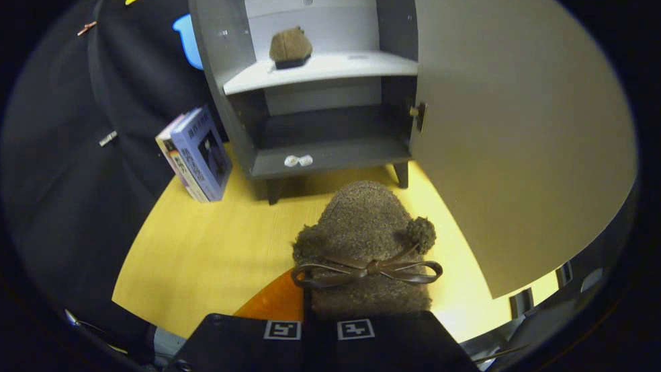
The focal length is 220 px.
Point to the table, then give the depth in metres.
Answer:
[208,251], 0.425 metres

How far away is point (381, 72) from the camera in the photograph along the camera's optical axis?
29.6 cm

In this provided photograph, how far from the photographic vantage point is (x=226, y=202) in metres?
0.539

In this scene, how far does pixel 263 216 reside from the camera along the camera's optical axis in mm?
501

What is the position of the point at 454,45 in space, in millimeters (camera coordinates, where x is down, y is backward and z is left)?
(-194, -184, -157)

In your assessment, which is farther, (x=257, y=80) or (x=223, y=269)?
(x=223, y=269)

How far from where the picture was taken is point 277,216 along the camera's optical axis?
0.501 m

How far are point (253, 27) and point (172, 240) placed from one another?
0.677m

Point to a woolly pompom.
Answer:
(421,233)

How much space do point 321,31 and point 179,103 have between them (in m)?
0.537

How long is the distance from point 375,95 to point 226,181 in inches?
21.29

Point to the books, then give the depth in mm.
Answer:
[196, 154], 438 mm

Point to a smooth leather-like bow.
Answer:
(367, 270)

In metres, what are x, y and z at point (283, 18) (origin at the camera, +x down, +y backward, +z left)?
(-0.498, -0.403, 0.117)

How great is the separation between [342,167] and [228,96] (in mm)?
261

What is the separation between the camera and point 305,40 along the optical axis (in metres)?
0.304

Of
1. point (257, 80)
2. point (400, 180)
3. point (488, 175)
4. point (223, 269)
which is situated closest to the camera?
point (488, 175)

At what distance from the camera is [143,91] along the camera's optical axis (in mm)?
486

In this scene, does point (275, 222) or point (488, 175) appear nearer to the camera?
point (488, 175)

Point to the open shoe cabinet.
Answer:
(316, 50)

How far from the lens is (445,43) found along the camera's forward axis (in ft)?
0.649

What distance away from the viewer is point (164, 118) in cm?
60.9
